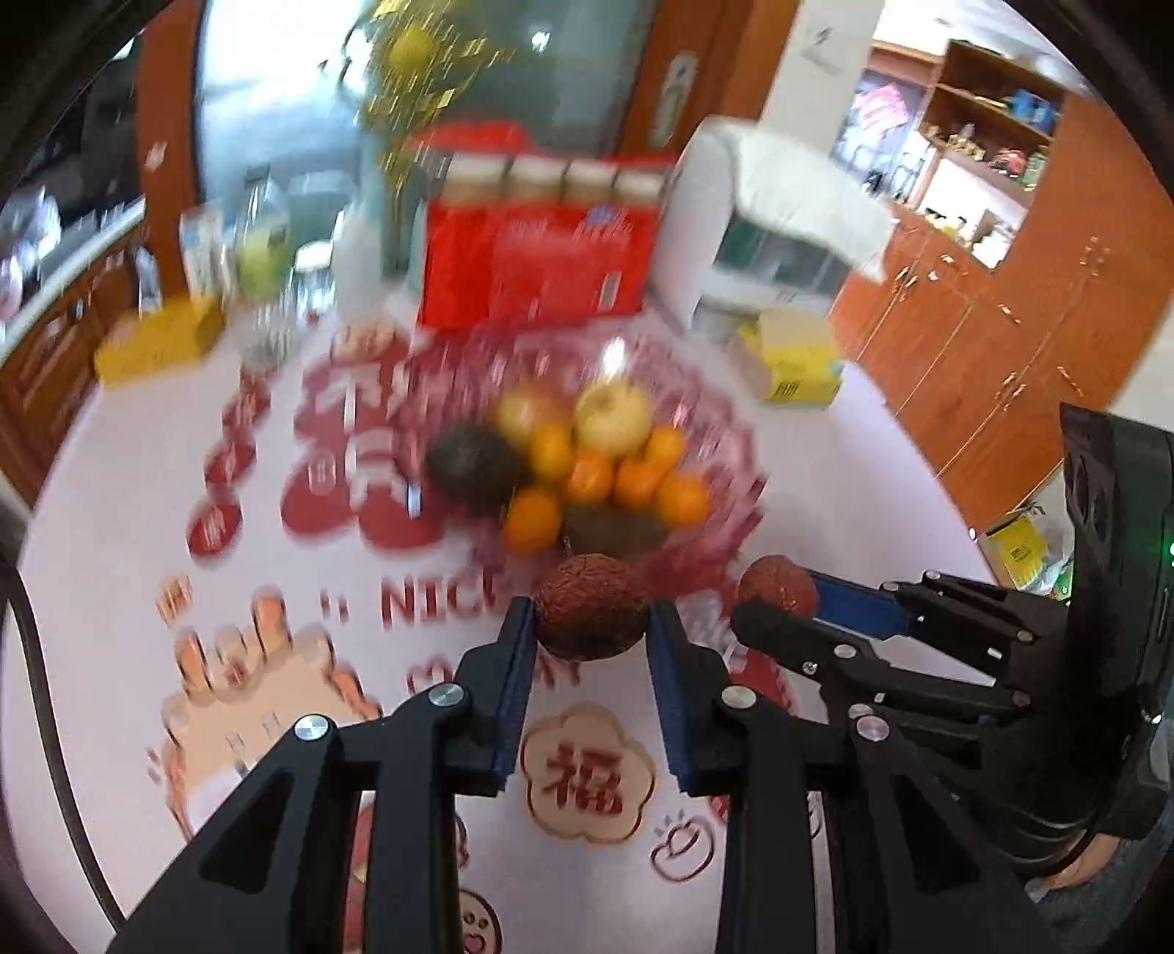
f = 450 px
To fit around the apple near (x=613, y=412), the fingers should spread 6.2 centimetres.
